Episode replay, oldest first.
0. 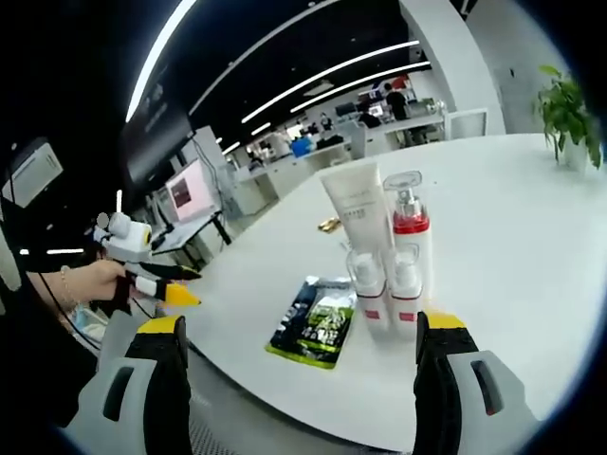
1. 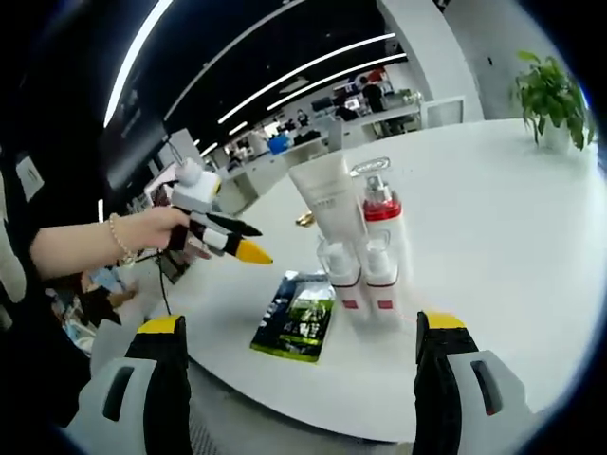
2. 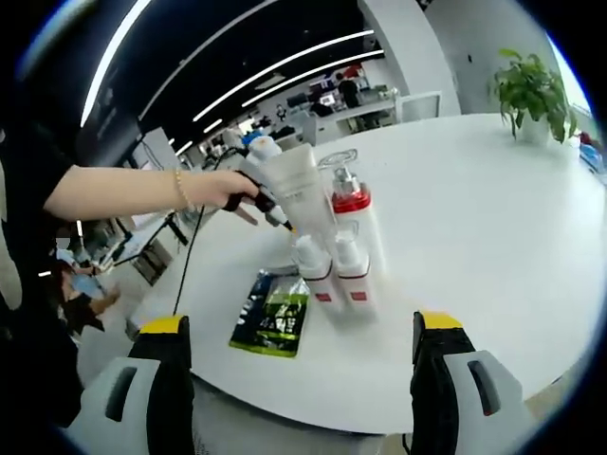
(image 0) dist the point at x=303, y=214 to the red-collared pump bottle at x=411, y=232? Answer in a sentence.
I get 54.2 cm.

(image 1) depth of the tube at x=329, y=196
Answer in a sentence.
The depth is 19.8 cm.

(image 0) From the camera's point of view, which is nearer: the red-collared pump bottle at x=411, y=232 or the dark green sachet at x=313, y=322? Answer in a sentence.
That's the red-collared pump bottle.

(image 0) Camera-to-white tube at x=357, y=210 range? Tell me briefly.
About 19.8 cm.

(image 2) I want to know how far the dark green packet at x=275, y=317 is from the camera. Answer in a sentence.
The depth is 26.2 cm.

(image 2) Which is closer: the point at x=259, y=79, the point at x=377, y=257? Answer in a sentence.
I'd say the point at x=377, y=257.

